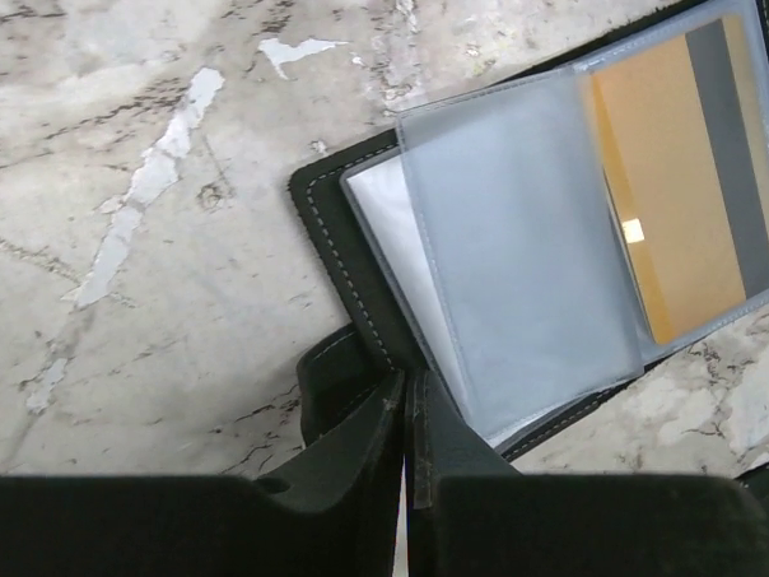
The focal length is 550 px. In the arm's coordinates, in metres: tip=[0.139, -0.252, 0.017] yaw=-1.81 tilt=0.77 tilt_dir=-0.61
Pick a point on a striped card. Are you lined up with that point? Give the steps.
Striped card: at (679, 191)
Spot straight below the gripper: (398, 371)
Error right in the image ≈ 0.084 m
Error up in the image ≈ 0.051 m
Image right, in the arm's axes = (cos(yaw), sin(yaw)) = (cos(-1.81), sin(-1.81)) = (-0.237, -0.972)
Image up, in the arm's axes = (-sin(yaw), cos(yaw)) = (0.972, -0.237)
Move = error right × image right + error up × image up = 0.084 × (-0.237, -0.972) + 0.051 × (0.972, -0.237) = (0.030, -0.094) m
Goal = tip + move = (0.139, -0.252) + (0.030, -0.094) = (0.169, -0.346) m
Distance to move = √(0.030² + (-0.094)²) = 0.099 m
Lined up (within 0.02 m)? 0.099 ≥ 0.02, so no
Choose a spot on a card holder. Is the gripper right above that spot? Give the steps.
Card holder: at (502, 255)
Spot straight below the gripper: (398, 371)
Error right in the image ≈ 0.027 m
Error up in the image ≈ 0.033 m
Image right, in the arm's axes = (cos(yaw), sin(yaw)) = (cos(-1.81), sin(-1.81)) = (-0.237, -0.972)
Image up, in the arm's axes = (-sin(yaw), cos(yaw)) = (0.972, -0.237)
Move = error right × image right + error up × image up = 0.027 × (-0.237, -0.972) + 0.033 × (0.972, -0.237) = (0.026, -0.034) m
Goal = tip + move = (0.139, -0.252) + (0.026, -0.034) = (0.165, -0.286) m
Distance to move = √(0.026² + (-0.034)²) = 0.043 m
Lined up (within 0.02 m)? 0.043 ≥ 0.02, so no
